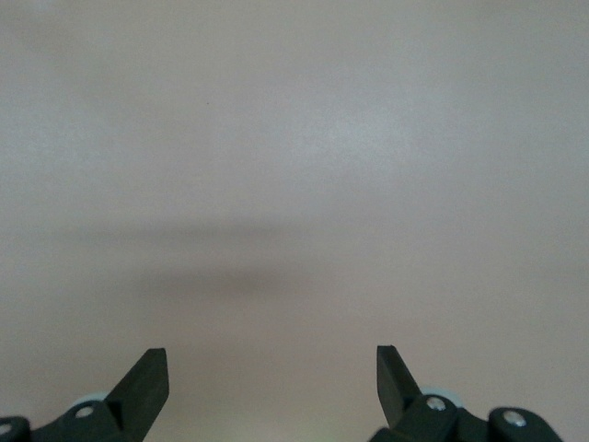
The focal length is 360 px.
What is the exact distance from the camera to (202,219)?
61.7 centimetres

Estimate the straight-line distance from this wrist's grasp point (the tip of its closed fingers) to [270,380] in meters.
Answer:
0.545

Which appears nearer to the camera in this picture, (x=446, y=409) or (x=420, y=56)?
(x=446, y=409)

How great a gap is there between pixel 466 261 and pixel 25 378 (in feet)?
2.738

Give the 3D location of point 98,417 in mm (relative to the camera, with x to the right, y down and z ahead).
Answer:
(-58, 57, 103)

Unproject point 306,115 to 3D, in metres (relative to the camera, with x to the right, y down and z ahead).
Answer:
(0.017, -0.178, 0.592)

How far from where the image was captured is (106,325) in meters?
0.644

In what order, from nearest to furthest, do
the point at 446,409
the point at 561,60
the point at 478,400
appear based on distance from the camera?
the point at 446,409 → the point at 561,60 → the point at 478,400

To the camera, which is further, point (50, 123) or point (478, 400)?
point (478, 400)

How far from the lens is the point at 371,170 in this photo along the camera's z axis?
0.603 meters

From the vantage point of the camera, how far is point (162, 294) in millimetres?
636

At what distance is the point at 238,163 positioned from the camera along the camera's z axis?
604mm

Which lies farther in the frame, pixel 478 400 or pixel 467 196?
pixel 478 400

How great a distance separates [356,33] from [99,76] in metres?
0.430

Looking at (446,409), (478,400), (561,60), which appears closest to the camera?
(446,409)

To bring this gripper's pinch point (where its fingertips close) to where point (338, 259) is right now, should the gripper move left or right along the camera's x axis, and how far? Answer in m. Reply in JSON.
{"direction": "right", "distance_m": 0.083}

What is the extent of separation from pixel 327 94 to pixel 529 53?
33.5 centimetres

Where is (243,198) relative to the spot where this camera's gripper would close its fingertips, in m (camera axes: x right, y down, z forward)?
(-0.081, -0.101, 0.448)

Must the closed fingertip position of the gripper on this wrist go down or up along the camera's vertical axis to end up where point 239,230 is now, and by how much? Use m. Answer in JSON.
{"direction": "up", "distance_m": 0.046}

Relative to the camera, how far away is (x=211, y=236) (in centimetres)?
62.1

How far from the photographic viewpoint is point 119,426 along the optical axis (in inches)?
3.51

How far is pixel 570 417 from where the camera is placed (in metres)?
0.657

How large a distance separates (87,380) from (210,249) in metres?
0.347

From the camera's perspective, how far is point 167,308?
0.639 meters

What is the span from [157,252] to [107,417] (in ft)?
1.820

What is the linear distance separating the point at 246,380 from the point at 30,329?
40.6cm

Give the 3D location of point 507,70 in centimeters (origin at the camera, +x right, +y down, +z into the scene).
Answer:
(34.6, -24.9, 57.8)
